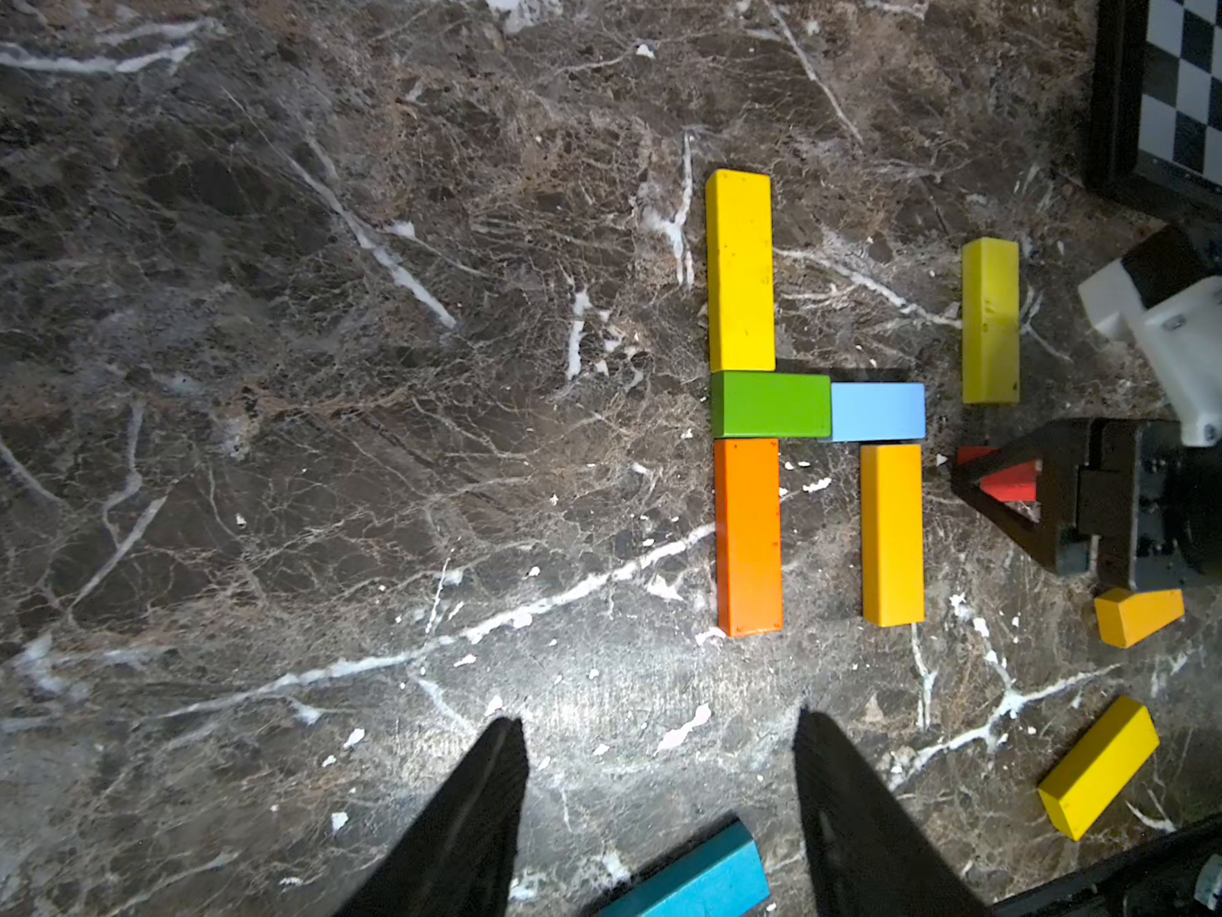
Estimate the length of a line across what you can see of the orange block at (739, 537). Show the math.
Actual size ~ 3.3 cm
Opposite edges: (716, 538), (781, 536)
Size in the image = sqrt((781 - 716)**2 + (538 - 536)**2) = 65 px
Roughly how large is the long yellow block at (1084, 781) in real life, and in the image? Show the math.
Actual size ~ 9.5 cm
Opposite edges: (1051, 821), (1147, 709)
Size in the image = sqrt((1147 - 1051)**2 + (821 - 709)**2) = 148 px
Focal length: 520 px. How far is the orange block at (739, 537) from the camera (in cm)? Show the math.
Depth = focal length * actual size / size in the image = 520 * 3.3 / 65 = 26.4 cm
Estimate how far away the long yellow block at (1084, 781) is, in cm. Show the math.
Depth = focal length * actual size / size in the image = 520 * 9.5 / 148 = 33.4 cm
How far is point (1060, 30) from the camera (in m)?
0.336
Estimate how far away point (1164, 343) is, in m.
0.221
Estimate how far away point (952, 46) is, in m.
0.309
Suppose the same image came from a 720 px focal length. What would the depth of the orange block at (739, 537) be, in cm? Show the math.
Depth = focal length * actual size / size in the image = 720 * 3.3 / 65 = 36.6 cm
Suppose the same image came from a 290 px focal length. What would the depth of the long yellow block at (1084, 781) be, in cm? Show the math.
Depth = focal length * actual size / size in the image = 290 * 9.5 / 148 = 18.6 cm
